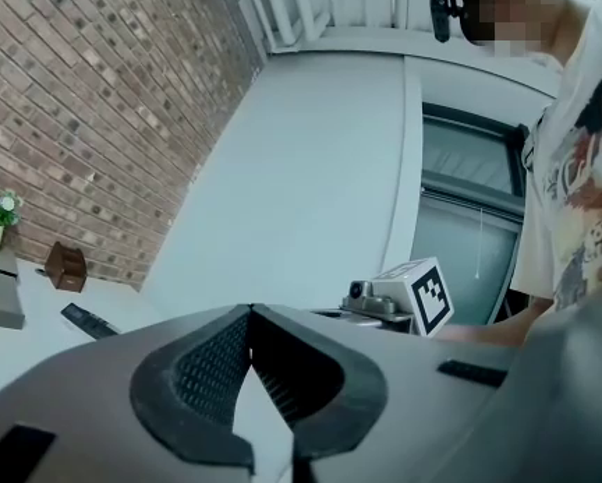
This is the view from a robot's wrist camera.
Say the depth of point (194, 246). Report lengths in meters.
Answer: 0.988
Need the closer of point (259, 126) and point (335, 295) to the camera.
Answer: point (335, 295)
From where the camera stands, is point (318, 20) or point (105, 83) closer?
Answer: point (105, 83)
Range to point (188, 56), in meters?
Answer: 0.704
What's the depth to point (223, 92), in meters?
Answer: 1.041
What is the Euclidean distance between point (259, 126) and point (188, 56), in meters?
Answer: 0.577
